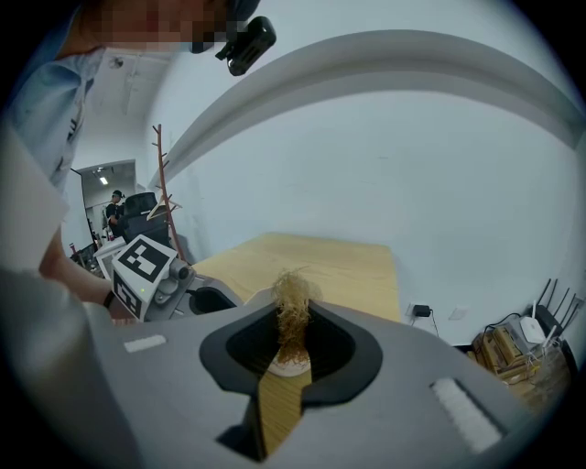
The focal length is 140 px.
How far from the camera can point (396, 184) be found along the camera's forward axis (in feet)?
1.354

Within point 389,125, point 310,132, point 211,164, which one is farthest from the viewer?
point 211,164

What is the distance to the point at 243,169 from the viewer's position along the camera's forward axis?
0.718 metres

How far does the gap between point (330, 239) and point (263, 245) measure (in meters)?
0.287

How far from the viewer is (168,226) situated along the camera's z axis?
1.042m

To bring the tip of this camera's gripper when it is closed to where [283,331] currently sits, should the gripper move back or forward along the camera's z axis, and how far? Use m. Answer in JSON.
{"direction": "back", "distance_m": 0.022}

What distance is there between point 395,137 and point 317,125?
29.9 cm

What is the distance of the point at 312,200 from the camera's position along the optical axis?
23.15 inches

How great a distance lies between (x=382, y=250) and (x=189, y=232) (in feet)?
5.959

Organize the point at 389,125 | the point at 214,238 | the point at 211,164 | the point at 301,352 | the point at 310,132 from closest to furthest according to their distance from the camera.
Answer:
the point at 301,352 → the point at 389,125 → the point at 310,132 → the point at 211,164 → the point at 214,238

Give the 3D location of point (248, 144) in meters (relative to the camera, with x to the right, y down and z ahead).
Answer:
(-0.248, -0.470, 0.652)

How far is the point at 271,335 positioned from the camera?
0.077 m

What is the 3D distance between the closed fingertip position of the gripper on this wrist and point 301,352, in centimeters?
4.5

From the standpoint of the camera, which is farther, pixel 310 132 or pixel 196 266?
pixel 310 132

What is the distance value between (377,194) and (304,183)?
30.1cm

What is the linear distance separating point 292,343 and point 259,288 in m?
0.256

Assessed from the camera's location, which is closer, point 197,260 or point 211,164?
point 211,164

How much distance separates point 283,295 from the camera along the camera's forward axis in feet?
0.322

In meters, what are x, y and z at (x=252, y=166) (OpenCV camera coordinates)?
(-0.228, -0.351, 0.684)

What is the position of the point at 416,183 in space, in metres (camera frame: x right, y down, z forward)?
(0.426, -0.168, 0.377)

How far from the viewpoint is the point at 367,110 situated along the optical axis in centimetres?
36.9

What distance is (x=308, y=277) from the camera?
13.76 inches

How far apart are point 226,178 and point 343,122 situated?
73.3cm

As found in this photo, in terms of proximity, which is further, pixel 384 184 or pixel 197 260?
pixel 197 260

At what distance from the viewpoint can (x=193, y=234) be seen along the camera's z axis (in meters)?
1.327

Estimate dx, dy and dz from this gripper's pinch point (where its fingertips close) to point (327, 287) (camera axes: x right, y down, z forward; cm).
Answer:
(8.4, 7.8, 20.0)

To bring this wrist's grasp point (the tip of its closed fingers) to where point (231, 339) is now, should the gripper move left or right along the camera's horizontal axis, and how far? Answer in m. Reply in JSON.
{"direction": "left", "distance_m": 0.021}
